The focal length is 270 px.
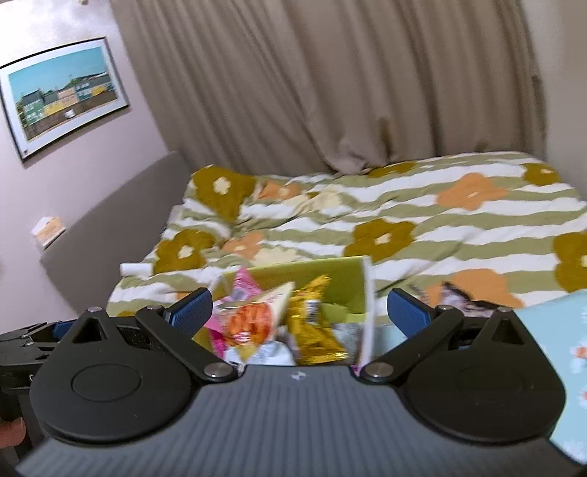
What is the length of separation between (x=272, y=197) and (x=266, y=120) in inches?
18.13

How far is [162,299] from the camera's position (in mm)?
793

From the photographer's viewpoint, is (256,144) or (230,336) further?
(256,144)

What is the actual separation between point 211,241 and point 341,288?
0.801 m

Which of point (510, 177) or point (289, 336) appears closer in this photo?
point (289, 336)

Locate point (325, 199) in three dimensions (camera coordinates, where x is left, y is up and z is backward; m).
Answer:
(-0.115, 0.116, -1.108)

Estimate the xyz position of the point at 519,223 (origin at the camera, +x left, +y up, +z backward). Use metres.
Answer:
(-0.701, 0.014, -0.653)

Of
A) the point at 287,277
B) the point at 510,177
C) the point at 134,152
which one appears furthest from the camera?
the point at 134,152

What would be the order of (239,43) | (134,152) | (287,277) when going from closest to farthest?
(287,277) < (239,43) < (134,152)

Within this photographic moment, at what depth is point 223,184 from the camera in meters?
1.188

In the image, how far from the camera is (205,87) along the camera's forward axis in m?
1.310

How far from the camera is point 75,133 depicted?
3.084 feet

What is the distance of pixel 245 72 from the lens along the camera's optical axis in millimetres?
1218

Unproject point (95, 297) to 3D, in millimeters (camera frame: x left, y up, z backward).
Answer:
(856, -296, -906)

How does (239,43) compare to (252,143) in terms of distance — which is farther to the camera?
(252,143)

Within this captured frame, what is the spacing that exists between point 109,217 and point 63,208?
242 mm

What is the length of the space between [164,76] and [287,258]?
1283 millimetres

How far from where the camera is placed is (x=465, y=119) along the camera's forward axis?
1.083 metres

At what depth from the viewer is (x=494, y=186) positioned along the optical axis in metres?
0.817

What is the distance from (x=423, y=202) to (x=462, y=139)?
0.564 m

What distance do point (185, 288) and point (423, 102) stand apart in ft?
4.191

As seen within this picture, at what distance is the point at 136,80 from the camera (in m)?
1.290

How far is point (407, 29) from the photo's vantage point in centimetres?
93.7
